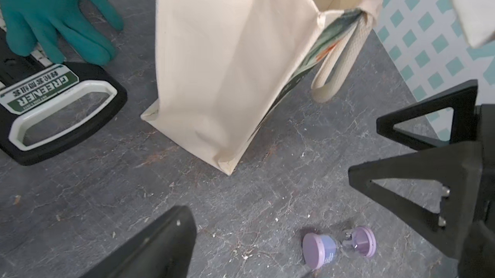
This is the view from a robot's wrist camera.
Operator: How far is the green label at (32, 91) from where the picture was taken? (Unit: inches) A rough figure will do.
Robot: about 11 inches
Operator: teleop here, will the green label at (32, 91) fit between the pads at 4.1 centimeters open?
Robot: yes
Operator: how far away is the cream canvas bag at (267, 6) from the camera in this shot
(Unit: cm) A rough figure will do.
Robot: about 16 centimeters
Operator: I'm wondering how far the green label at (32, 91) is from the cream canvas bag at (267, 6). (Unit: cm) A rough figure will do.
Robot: about 29 centimeters
